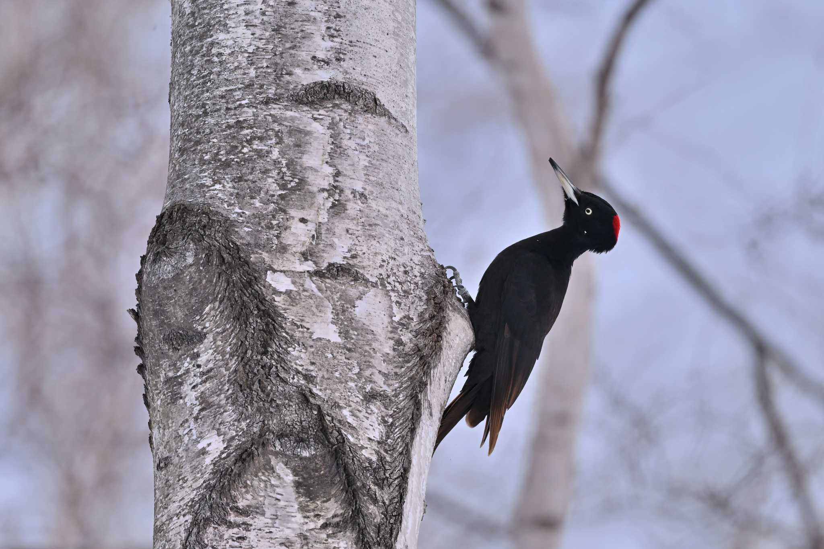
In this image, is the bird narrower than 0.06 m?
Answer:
no
